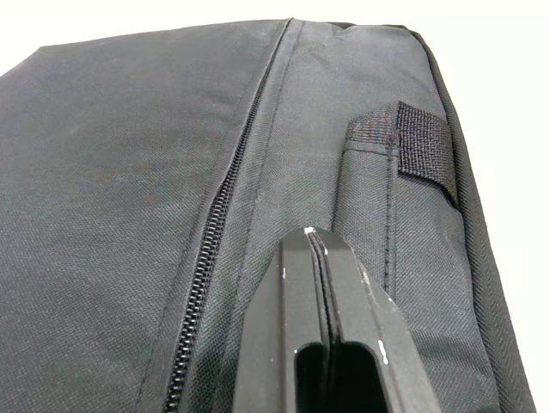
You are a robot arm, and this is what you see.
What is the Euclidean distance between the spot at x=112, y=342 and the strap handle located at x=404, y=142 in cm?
11.6 centimeters.
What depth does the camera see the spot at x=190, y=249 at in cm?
9.8 centimeters.
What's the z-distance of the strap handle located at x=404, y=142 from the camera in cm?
12.9 centimeters.
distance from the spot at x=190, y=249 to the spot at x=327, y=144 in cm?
6.7 centimeters.
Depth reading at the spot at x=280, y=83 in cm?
15.8 centimeters.
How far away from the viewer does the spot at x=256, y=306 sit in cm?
6.7 centimeters.
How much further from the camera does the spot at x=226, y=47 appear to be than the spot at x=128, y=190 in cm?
6.4 centimeters.
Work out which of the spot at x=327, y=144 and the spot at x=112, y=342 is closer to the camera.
The spot at x=112, y=342.
